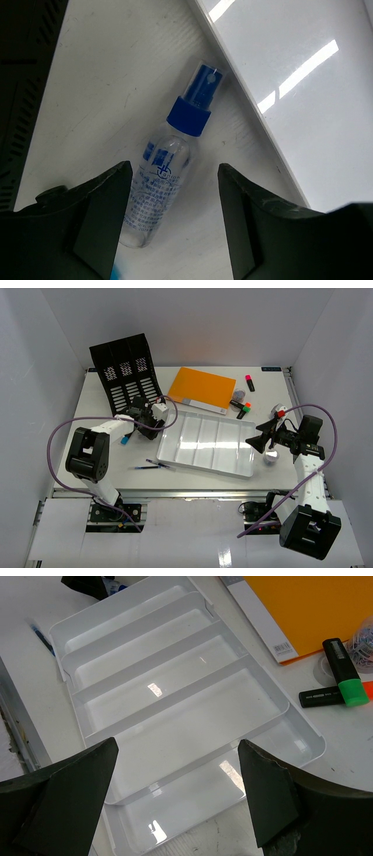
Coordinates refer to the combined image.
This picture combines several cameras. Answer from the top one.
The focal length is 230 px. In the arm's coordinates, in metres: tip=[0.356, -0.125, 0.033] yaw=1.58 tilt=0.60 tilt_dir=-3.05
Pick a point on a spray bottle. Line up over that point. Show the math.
Spray bottle: at (162, 181)
Where the gripper would land: (173, 167)
Gap right in the picture ~ -0.005 m
Gap up in the picture ~ -0.004 m
Picture right, in the arm's axes = (cos(yaw), sin(yaw)) = (cos(1.58), sin(1.58)) = (-0.009, 1.000)
Picture up, in the arm's axes = (-sin(yaw), cos(yaw)) = (-1.000, -0.009)
Move = gap right * picture right + gap up * picture up = -0.005 * (-0.009, 1.000) + (-0.004) * (-1.000, -0.009) = (0.004, -0.005) m
Goal = tip + move = (0.356, -0.125) + (0.004, -0.005) = (0.360, -0.130) m
Length of the move = sqrt(0.004**2 + (-0.005)**2) = 0.006 m
Lined up already (within 0.02 m)? 0.006 < 0.02, so yes
